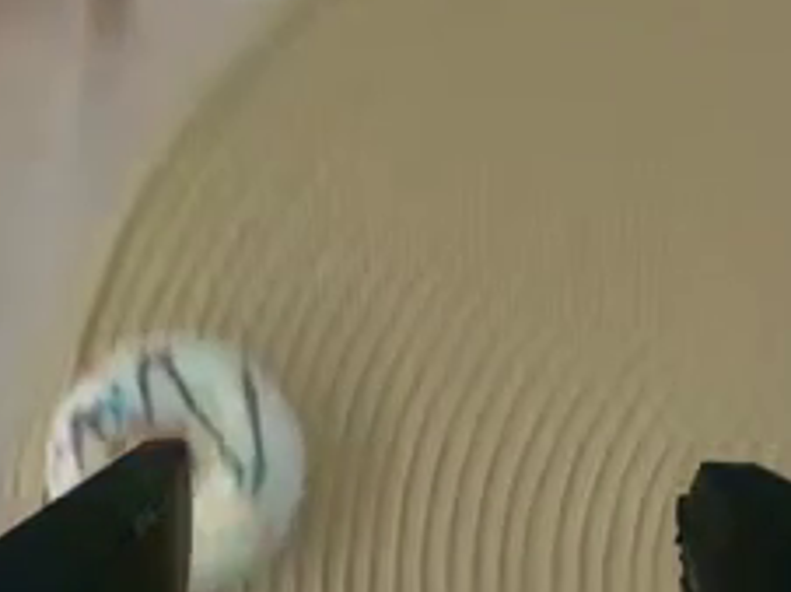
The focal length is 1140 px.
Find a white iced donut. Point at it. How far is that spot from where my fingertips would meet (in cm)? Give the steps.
Where the fingertips would meet: at (450, 497), depth ≈ 11.0 cm
White iced donut: at (176, 390), depth ≈ 21.3 cm
Ahead = object depth - fingertip depth = 21.3 - 11.0 = 10.3 cm
Right of the fingertips ≈ -4.2 cm
Down from the fingertips ≈ -0.2 cm
Distance = √(ahead² + right² + down²) = √(10.3² + (-4.2)² + (-0.2)²) = 11.1 cm
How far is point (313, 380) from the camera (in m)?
0.234
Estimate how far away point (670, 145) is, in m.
0.247
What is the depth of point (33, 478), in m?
0.228
